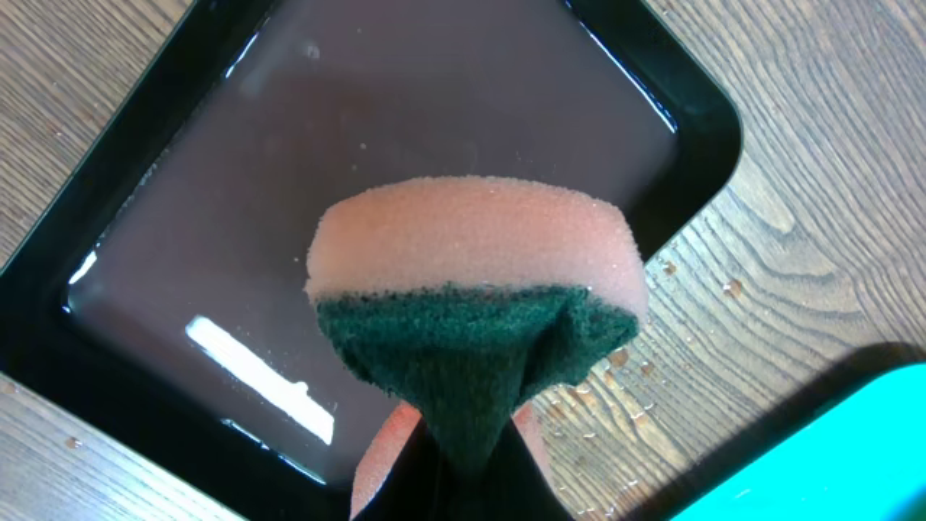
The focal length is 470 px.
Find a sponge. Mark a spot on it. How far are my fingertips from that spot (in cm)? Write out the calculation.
Where the fingertips would meet: pixel (459, 428), depth ≈ 9.5 cm
Sponge: pixel (478, 284), depth ≈ 6.6 cm
Forward = object depth - fingertip depth = 6.6 - 9.5 = -2.9 cm
Right of the fingertips ≈ 0.3 cm
Down from the fingertips ≈ -3.1 cm
Distance = √(forward² + right² + down²) = √((-2.9)² + 0.3² + (-3.1)²) = 4.3 cm
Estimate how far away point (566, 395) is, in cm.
25.3
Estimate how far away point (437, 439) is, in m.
0.071
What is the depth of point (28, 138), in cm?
20.3
